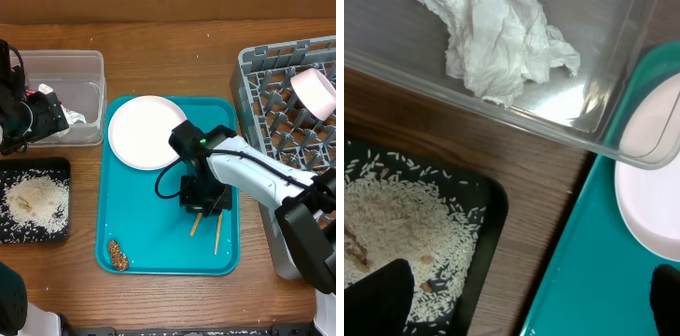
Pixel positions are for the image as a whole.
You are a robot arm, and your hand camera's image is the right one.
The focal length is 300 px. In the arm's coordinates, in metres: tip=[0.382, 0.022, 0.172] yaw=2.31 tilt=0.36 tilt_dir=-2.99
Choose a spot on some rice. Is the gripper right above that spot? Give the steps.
Rice: pixel (394, 229)
Where the gripper would land: (491, 175)
Offset right in the picture ≈ -0.082 m
Offset up in the picture ≈ -0.043 m
Picture right, in the arm's axes = (cos(yaw), sin(yaw)) = (cos(2.31), sin(2.31)) = (-0.674, 0.739)
Picture up, in the arm's axes = (-sin(yaw), cos(yaw)) = (-0.739, -0.674)
Move = offset right * picture right + offset up * picture up = -0.082 * (-0.674, 0.739) + (-0.043) * (-0.739, -0.674) = (0.087, -0.032) m
Goal = tip + move = (0.382, 0.022) + (0.087, -0.032) = (0.469, -0.010) m
Distance to move = sqrt(0.087^2 + (-0.032)^2) = 0.093 m
Lined up (within 0.02 m)? 0.093 >= 0.02, so no
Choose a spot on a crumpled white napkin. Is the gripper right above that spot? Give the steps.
Crumpled white napkin: pixel (505, 47)
Where the gripper would land: (491, 175)
Offset right in the picture ≈ 0.007 m
Offset up in the picture ≈ 0.099 m
Picture right, in the arm's axes = (cos(yaw), sin(yaw)) = (cos(2.31), sin(2.31)) = (-0.674, 0.739)
Picture up, in the arm's axes = (-sin(yaw), cos(yaw)) = (-0.739, -0.674)
Move = offset right * picture right + offset up * picture up = 0.007 * (-0.674, 0.739) + 0.099 * (-0.739, -0.674) = (-0.078, -0.062) m
Goal = tip + move = (0.382, 0.022) + (-0.078, -0.062) = (0.304, -0.040) m
Distance to move = sqrt((-0.078)^2 + (-0.062)^2) = 0.100 m
Lined up (within 0.02 m)? 0.100 >= 0.02, so no
